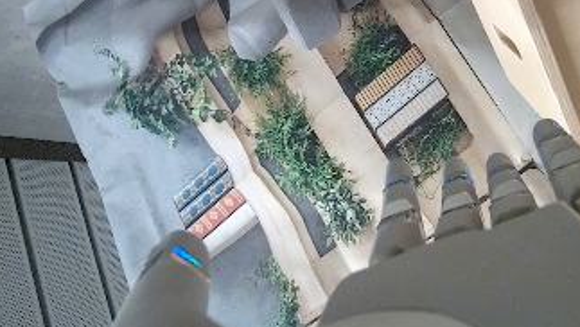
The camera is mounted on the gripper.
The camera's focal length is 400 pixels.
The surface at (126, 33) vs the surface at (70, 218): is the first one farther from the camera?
No.
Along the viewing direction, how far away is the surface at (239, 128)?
73.2 cm.
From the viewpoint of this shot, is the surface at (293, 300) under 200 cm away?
Yes.
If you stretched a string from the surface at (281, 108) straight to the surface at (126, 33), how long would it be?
39.0 cm.
